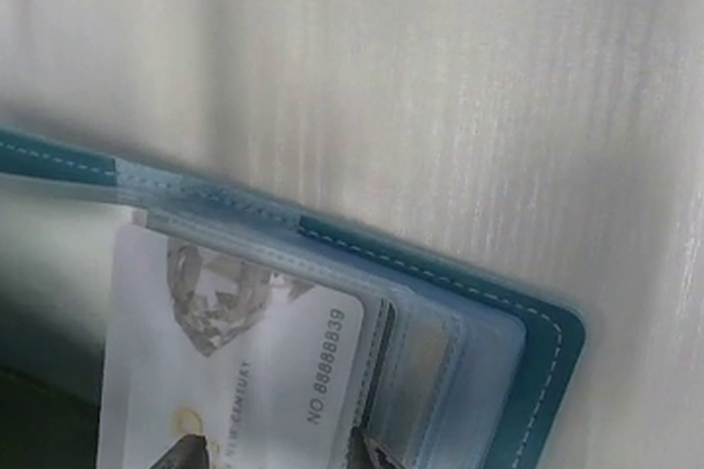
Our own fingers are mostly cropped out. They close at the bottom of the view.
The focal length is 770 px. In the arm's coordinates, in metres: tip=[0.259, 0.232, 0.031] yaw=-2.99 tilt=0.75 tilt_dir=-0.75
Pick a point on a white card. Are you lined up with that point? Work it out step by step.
White card: pixel (231, 350)
Where the gripper would land if lowered straight down: (298, 436)
Gap right in the image ≈ -0.015 m
Gap up in the image ≈ 0.016 m
Image right, in the arm's axes = (cos(yaw), sin(yaw)) = (cos(-2.99), sin(-2.99)) = (-0.989, -0.151)
Image up, in the arm's axes = (-sin(yaw), cos(yaw)) = (0.151, -0.989)
Move = gap right · image right + gap up · image up = -0.015 · (-0.989, -0.151) + 0.016 · (0.151, -0.989) = (0.017, -0.014) m
Goal = tip + move = (0.259, 0.232) + (0.017, -0.014) = (0.276, 0.218) m
Distance to move = √(0.017² + (-0.014)²) = 0.022 m
Lined up (within 0.02 m)? 0.022 ≥ 0.02, so no
